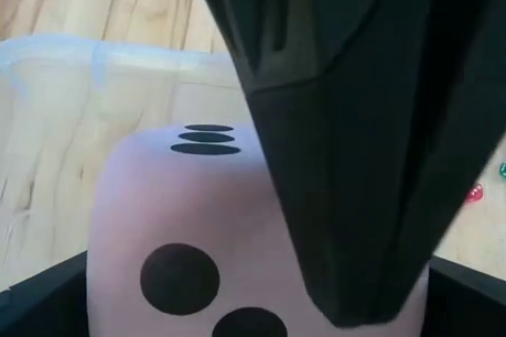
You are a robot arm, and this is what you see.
Question: In a straight line, how far is the pink die seen at column 208, row 324 from the fingertips? Use centimetres.
Answer: I'd put it at 3.9 cm.

